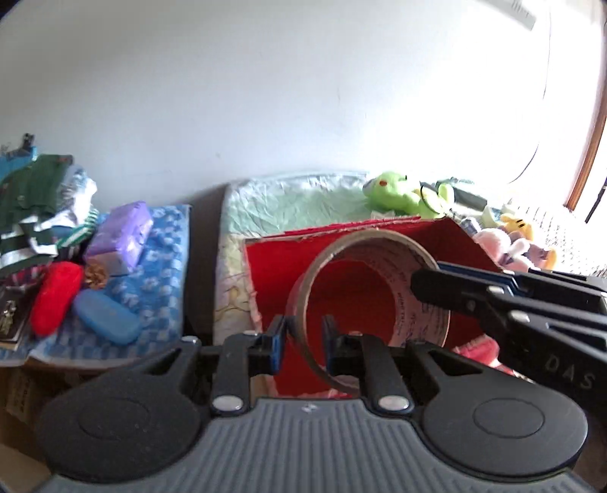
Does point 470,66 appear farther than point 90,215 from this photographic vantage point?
Yes

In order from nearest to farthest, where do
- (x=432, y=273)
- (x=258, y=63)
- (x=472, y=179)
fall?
(x=432, y=273) → (x=258, y=63) → (x=472, y=179)

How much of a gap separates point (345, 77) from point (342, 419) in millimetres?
744

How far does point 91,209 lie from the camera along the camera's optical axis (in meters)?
0.565

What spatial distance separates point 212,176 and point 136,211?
0.843 feet

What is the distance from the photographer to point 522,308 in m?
0.098

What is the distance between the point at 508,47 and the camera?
0.581 meters

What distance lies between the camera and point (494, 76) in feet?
2.161

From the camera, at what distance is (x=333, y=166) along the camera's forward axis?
77.8 centimetres

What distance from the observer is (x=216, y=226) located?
31.82 inches

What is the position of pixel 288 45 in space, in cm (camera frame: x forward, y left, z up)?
(53.3, 5.7, 48.6)

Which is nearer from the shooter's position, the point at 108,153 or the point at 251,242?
the point at 251,242

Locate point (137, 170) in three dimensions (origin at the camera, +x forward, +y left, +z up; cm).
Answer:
(63.3, 47.5, 22.2)

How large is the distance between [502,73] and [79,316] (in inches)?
51.16

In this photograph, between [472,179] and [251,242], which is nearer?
[251,242]

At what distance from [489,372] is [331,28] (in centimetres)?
73.0

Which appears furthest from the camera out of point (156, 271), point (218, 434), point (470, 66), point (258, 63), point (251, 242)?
point (470, 66)

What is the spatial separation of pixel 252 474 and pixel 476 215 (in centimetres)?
80.4

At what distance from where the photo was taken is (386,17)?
1.671 feet

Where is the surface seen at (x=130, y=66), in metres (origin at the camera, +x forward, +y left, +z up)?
(0.455, 0.434, 0.443)

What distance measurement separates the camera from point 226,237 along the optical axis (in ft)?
1.796

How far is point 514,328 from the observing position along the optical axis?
9.1cm

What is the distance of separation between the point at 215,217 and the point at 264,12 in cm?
58.0
